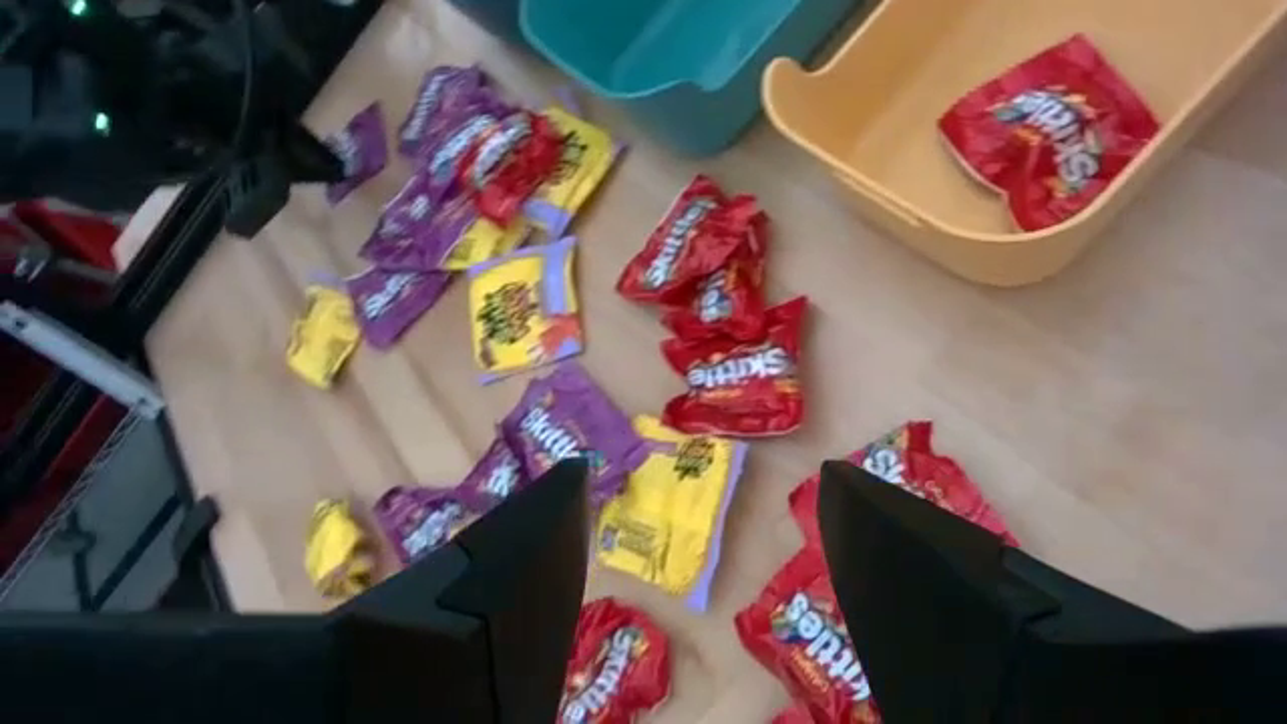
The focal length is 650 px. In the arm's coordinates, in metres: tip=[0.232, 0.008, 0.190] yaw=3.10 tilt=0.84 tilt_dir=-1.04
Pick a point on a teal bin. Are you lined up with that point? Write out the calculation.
Teal bin: at (672, 57)
Spot straight below the gripper: (915, 537)
Error right in the image ≈ -0.107 m
Error up in the image ≈ 0.296 m
Image right, in the arm's axes = (cos(yaw), sin(yaw)) = (cos(3.10), sin(3.10)) = (-0.999, 0.042)
Image up, in the arm's axes = (-sin(yaw), cos(yaw)) = (-0.042, -0.999)
Move = error right · image right + error up · image up = -0.107 · (-0.999, 0.042) + 0.296 · (-0.042, -0.999) = (0.094, -0.300) m
New position = tip + move = (0.232, 0.008) + (0.094, -0.300) = (0.326, -0.292) m
Distance to move = √(0.094² + (-0.300)²) = 0.314 m
Lined up (within 0.02 m)? 0.314 ≥ 0.02, so no
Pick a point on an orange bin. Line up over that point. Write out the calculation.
Orange bin: at (855, 109)
Spot straight below the gripper: (915, 537)
Error right in the image ≈ 0.001 m
Error up in the image ≈ 0.201 m
Image right, in the arm's axes = (cos(yaw), sin(yaw)) = (cos(3.10), sin(3.10)) = (-0.999, 0.042)
Image up, in the arm's axes = (-sin(yaw), cos(yaw)) = (-0.042, -0.999)
Move = error right · image right + error up · image up = 0.001 · (-0.999, 0.042) + 0.201 · (-0.042, -0.999) = (-0.009, -0.201) m
New position = tip + move = (0.232, 0.008) + (-0.009, -0.201) = (0.223, -0.193) m
Distance to move = √((-0.009)² + (-0.201)²) = 0.201 m
Lined up before moving (within 0.02 m)? 0.201 ≥ 0.02, so no
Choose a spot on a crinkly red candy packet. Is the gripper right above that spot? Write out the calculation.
Crinkly red candy packet: at (1052, 127)
Spot straight below the gripper: (915, 537)
Error right in the image ≈ 0.077 m
Error up in the image ≈ 0.164 m
Image right, in the arm's axes = (cos(yaw), sin(yaw)) = (cos(3.10), sin(3.10)) = (-0.999, 0.042)
Image up, in the arm's axes = (-sin(yaw), cos(yaw)) = (-0.042, -0.999)
Move = error right · image right + error up · image up = 0.077 · (-0.999, 0.042) + 0.164 · (-0.042, -0.999) = (-0.084, -0.161) m
New position = tip + move = (0.232, 0.008) + (-0.084, -0.161) = (0.148, -0.153) m
Distance to move = √((-0.084)² + (-0.161)²) = 0.182 m
Lined up (within 0.02 m)? 0.182 ≥ 0.02, so no
